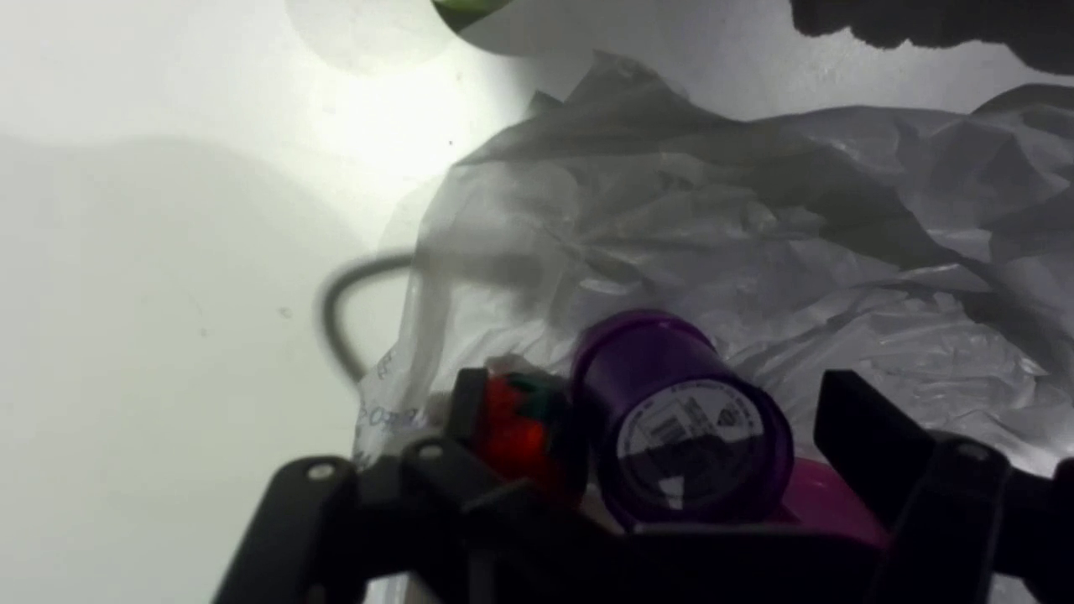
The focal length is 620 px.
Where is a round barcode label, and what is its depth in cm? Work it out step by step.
Location: (691, 433)
Edges: (624, 477), (758, 410)
Apparent size = sqrt((758 - 624)**2 + (477 - 410)**2) = 150 px
Actual size ~ 3.6 cm
Distance = focal length * actual size / apparent size = 620 * 3.6 / 150 = 14.9 cm
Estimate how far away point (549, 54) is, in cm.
18.3
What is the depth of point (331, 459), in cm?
10.9
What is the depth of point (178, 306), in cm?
19.8
